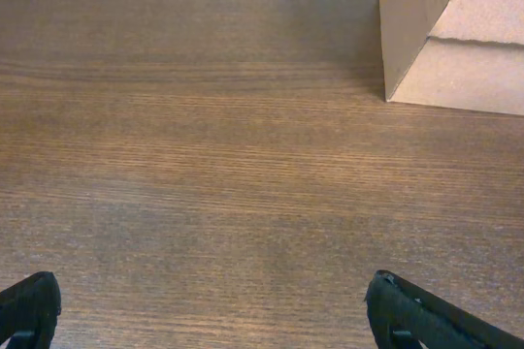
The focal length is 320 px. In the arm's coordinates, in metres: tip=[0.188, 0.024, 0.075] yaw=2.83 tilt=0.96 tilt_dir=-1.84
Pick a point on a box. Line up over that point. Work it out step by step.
Box: at (454, 40)
Where the gripper would land: (224, 313)
Offset right in the image ≈ 0.136 m
Offset up in the image ≈ 0.138 m
Image right, in the arm's axes = (cos(yaw), sin(yaw)) = (cos(2.83), sin(2.83)) = (-0.952, 0.307)
Image up, in the arm's axes = (-sin(yaw), cos(yaw)) = (-0.307, -0.952)
Move = offset right × image right + offset up × image up = 0.136 × (-0.952, 0.307) + 0.138 × (-0.307, -0.952) = (-0.172, -0.090) m
New position = tip + move = (0.188, 0.024) + (-0.172, -0.090) = (0.016, -0.066) m
Distance to move = √((-0.172)² + (-0.090)²) = 0.194 m
Lined up before the move (within 0.02 m)? 0.194 ≥ 0.02, so no
